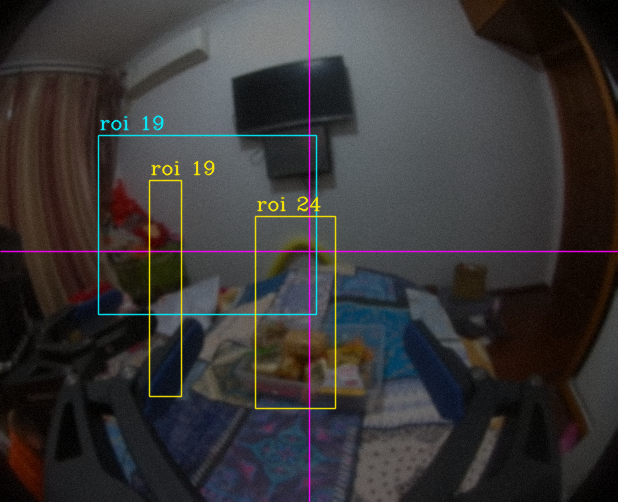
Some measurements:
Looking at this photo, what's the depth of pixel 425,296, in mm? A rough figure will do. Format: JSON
{"value_mm": 659}
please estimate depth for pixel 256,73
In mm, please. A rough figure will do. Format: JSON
{"value_mm": 1153}
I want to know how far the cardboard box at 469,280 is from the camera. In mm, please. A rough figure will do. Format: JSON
{"value_mm": 1112}
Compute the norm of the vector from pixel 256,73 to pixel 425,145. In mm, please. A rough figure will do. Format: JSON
{"value_mm": 1132}
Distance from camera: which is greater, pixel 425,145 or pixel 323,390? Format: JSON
{"value": "pixel 425,145"}
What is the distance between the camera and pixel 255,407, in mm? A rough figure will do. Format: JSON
{"value_mm": 371}
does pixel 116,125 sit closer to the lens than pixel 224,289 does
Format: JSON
{"value": false}
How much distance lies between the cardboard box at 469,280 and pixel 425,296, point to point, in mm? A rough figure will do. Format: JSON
{"value_mm": 732}
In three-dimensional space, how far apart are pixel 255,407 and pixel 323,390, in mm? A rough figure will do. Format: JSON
{"value_mm": 151}
